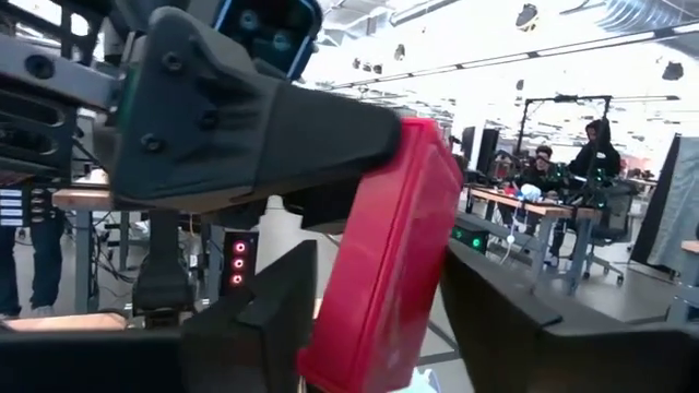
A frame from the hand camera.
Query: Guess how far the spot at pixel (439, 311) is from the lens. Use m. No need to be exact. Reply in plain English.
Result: From the lens, the spot at pixel (439, 311) is about 2.7 meters away.
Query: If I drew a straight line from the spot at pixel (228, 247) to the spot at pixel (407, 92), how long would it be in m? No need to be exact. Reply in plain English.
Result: The estimated distance from the spot at pixel (407, 92) to the spot at pixel (228, 247) is 3.8 meters.
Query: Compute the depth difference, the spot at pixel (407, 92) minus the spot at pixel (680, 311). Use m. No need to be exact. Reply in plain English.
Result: The depth of the spot at pixel (407, 92) exceeds that of the spot at pixel (680, 311) by 3.0 meters.
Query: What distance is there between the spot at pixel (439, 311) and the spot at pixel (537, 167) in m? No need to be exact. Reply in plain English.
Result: In the real scene, the spot at pixel (439, 311) and the spot at pixel (537, 167) are separated by 1.8 meters, point to point.
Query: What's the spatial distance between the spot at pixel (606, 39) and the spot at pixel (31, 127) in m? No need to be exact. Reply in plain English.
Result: The actual distance between the spot at pixel (606, 39) and the spot at pixel (31, 127) is close to 4.9 meters.
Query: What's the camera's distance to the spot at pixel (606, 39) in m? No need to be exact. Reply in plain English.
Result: Looking through the camera, the spot at pixel (606, 39) is about 3.8 meters away.
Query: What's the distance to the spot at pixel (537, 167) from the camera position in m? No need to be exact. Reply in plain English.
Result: From the lens, the spot at pixel (537, 167) is about 3.5 meters away.
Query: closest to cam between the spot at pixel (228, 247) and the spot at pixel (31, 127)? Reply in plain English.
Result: For the spot at pixel (228, 247) versus the spot at pixel (31, 127), closer to the camera is the spot at pixel (31, 127).
